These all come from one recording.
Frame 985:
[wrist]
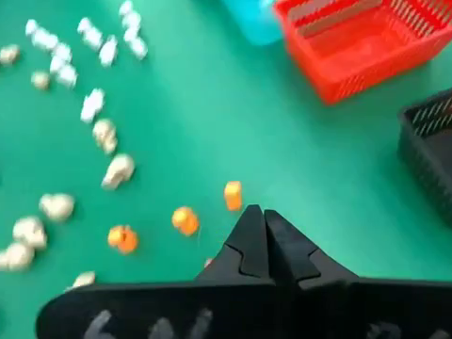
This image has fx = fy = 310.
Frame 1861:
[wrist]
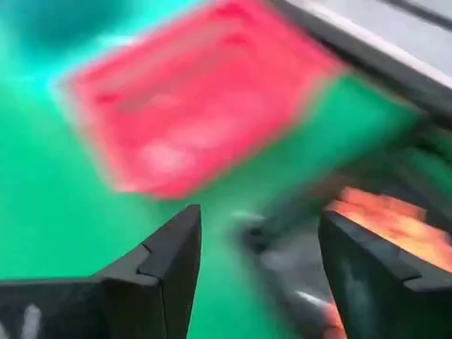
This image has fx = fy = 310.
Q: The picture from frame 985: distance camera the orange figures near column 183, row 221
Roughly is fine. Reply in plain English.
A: Somewhere near 25 cm.
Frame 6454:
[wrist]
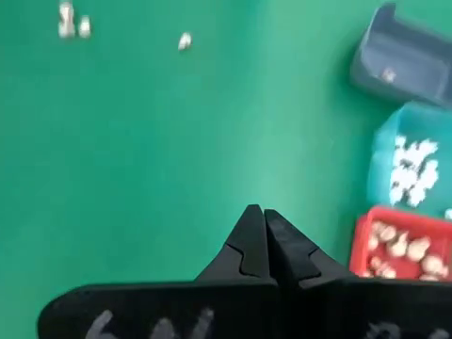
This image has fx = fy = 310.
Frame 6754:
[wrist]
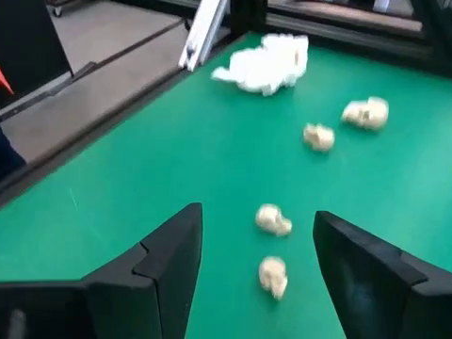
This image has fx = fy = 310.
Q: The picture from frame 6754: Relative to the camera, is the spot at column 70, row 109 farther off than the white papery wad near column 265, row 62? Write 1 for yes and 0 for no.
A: 1
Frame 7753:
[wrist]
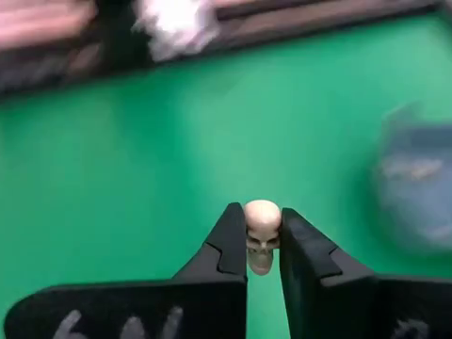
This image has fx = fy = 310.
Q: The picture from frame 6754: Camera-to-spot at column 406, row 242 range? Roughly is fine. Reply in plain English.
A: It's roughly 17 cm from the lens.
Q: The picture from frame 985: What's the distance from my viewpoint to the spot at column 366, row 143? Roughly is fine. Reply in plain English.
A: The spot at column 366, row 143 sits about 28 cm away.
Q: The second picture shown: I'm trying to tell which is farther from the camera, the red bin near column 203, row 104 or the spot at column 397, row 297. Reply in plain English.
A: My answer is the red bin near column 203, row 104.
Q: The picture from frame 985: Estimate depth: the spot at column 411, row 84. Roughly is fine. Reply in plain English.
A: I'd estimate 30 cm.
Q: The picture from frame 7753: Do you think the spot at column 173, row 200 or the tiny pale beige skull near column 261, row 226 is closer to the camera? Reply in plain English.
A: Going with the tiny pale beige skull near column 261, row 226.
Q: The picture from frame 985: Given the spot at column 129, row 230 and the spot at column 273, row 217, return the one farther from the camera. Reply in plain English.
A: the spot at column 129, row 230
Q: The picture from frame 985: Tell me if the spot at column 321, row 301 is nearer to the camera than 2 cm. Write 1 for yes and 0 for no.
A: 0
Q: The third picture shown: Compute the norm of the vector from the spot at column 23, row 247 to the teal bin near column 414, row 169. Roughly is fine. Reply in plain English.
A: About 51 cm apart.
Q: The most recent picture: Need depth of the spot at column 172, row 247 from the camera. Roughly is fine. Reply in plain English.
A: About 23 cm from the camera.
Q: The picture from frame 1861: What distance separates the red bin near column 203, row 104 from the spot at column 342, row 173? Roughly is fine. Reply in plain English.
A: I'd say 13 cm.
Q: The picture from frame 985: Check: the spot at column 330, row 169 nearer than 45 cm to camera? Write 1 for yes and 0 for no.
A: 1
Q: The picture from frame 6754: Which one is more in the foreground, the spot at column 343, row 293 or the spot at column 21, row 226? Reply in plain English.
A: That's the spot at column 343, row 293.
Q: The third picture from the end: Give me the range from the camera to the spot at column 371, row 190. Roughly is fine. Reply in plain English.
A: Its depth is about 39 cm.
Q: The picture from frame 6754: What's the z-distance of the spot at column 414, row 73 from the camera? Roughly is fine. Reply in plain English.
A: 30 cm, roughly.
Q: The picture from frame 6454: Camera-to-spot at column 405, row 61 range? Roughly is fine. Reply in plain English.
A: Somewhere near 43 cm.
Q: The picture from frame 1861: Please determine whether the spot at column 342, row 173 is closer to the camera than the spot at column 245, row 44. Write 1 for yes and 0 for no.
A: 1
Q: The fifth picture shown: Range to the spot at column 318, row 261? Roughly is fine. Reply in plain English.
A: It's roughly 7 cm from the lens.
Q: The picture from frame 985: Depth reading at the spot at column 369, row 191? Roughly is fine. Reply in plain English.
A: I'd say 27 cm.
